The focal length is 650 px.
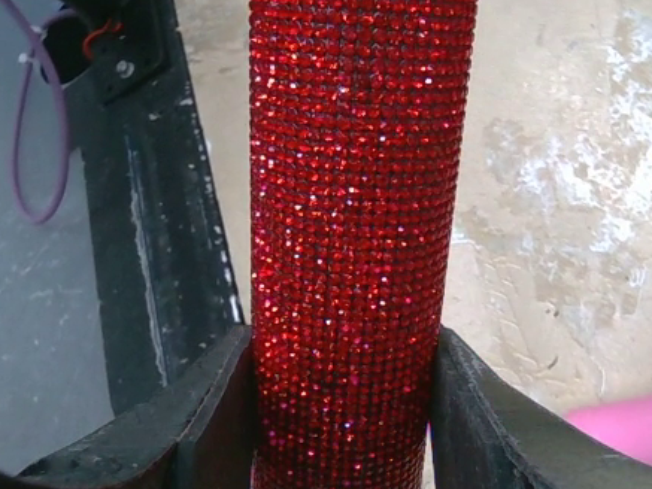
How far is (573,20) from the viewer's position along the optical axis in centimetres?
34.3

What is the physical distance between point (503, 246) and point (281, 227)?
240 mm

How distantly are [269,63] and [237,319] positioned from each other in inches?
12.22

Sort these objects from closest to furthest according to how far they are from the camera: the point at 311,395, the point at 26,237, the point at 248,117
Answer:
the point at 311,395 → the point at 248,117 → the point at 26,237

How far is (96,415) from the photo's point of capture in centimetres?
43.6

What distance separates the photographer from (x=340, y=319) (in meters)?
0.113

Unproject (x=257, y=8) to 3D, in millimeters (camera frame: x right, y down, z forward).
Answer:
(-11, -37, 104)

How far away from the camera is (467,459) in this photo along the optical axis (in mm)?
95

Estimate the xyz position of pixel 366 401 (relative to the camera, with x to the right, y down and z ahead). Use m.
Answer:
(0.007, 0.029, 0.118)

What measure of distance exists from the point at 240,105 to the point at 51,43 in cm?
23.6

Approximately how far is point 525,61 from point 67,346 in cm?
36.1

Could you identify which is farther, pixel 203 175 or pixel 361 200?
pixel 203 175

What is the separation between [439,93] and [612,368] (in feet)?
0.756

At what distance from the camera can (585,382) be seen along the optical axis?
0.957 ft

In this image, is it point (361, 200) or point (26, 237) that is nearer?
point (361, 200)

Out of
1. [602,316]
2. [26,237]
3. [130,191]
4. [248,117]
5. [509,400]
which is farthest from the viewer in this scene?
[26,237]

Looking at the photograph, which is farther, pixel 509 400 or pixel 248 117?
pixel 248 117

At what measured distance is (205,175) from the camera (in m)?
0.450

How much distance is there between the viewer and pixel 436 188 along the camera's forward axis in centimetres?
11.0

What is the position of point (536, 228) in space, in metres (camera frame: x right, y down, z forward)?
(0.106, -0.008, 0.324)

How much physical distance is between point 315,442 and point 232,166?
13.37 inches

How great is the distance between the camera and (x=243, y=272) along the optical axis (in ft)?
1.351

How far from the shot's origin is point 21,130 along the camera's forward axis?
574mm
